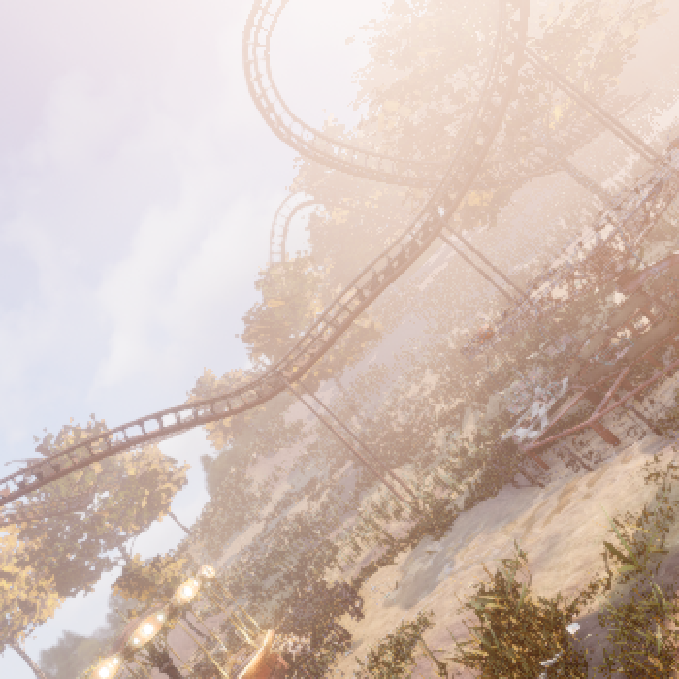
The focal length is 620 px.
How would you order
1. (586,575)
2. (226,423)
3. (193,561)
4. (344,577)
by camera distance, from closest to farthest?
1. (586,575)
2. (344,577)
3. (193,561)
4. (226,423)

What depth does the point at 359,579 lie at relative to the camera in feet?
84.7

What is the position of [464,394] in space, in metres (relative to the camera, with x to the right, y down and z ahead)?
(8.02, 3.93, 42.67)

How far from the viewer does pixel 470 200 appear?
40800 millimetres

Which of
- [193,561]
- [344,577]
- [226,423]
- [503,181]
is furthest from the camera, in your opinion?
[226,423]

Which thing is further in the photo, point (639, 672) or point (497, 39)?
point (497, 39)

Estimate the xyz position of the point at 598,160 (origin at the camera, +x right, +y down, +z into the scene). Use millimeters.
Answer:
(25546, -17602, 69793)

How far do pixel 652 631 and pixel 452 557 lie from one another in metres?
10.6

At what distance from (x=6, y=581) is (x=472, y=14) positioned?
197 feet

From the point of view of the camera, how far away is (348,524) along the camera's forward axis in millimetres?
35892

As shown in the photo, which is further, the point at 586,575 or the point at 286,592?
the point at 286,592

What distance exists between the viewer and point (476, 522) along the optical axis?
20.2 meters

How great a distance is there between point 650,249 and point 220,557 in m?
44.1

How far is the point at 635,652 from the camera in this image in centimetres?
814

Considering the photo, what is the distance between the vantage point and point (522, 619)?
1079 centimetres

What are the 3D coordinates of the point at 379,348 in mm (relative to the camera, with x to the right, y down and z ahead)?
(4373, 1497, 77771)

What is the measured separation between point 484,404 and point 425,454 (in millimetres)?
5122

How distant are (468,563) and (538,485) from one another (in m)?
3.18

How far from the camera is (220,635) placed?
37.2 metres

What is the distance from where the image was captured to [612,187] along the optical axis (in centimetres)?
5219

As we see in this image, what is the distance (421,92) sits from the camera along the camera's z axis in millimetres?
40135

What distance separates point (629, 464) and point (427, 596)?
655 centimetres

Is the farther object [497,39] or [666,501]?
[497,39]
